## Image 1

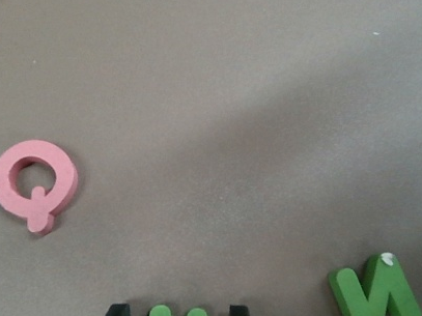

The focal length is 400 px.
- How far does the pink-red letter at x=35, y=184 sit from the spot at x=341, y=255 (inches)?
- 5.3 in
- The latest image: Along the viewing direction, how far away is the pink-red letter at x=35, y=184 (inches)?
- 6.6 in
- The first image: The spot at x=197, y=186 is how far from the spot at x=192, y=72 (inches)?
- 2.2 in
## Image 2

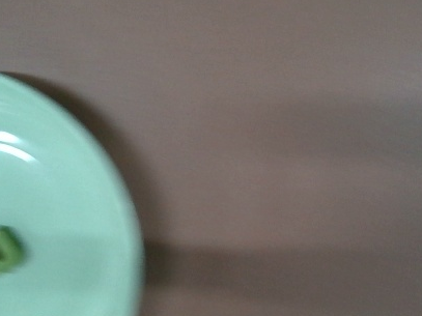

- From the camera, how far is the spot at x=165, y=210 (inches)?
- 8.9 in
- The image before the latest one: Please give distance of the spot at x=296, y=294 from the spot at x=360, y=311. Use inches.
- 1.0 in
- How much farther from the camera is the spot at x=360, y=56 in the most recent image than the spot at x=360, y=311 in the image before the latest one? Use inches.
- 2.2 in
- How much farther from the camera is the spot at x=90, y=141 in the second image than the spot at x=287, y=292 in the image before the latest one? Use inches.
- 1.4 in
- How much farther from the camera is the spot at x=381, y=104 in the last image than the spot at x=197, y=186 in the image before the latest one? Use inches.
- 1.5 in
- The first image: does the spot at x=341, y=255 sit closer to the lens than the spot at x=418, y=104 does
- Yes
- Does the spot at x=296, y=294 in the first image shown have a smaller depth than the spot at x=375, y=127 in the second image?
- Yes
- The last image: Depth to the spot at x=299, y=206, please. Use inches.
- 8.7 in
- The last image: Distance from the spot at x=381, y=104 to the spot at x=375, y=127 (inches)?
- 0.5 in
